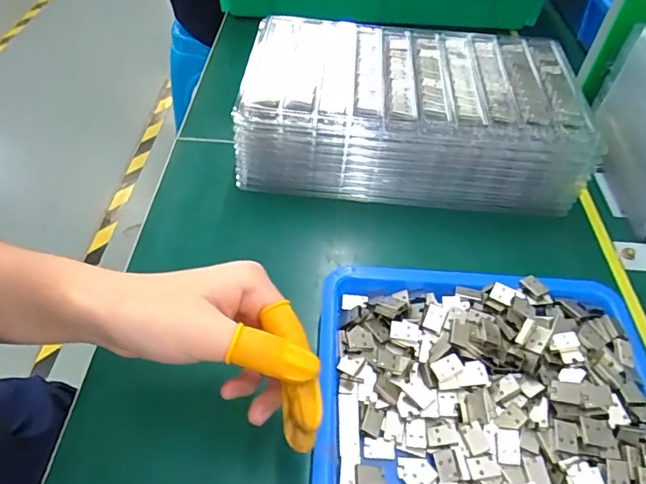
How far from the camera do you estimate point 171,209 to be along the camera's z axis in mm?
442

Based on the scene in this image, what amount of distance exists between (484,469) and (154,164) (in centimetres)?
167.4

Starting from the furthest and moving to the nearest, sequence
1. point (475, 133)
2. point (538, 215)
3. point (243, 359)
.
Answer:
1. point (538, 215)
2. point (475, 133)
3. point (243, 359)

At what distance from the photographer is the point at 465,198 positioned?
43.0cm

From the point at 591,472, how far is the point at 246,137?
33.2 cm

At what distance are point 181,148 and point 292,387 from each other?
31.4cm

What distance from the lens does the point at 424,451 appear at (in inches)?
11.38

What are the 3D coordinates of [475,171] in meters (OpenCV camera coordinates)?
(0.130, -0.060, 0.412)

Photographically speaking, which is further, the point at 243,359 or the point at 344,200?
the point at 344,200

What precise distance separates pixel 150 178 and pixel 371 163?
148.8 cm

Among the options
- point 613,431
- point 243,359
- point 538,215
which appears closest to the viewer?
point 243,359

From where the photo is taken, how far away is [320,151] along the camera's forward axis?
403 millimetres

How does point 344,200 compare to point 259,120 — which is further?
point 344,200

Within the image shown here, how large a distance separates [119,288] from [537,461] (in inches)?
9.82

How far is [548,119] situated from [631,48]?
132 mm

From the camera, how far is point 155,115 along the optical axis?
1781mm

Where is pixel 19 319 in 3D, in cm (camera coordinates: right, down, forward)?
(-16.4, 4.2, 26.3)

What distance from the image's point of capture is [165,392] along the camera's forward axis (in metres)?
0.339

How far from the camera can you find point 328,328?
1.059 ft

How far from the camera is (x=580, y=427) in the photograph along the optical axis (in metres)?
0.278

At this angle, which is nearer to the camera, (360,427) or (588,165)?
(360,427)

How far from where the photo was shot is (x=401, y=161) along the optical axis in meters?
0.406

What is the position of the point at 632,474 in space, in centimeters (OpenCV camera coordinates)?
(17.4, 13.1, 27.0)
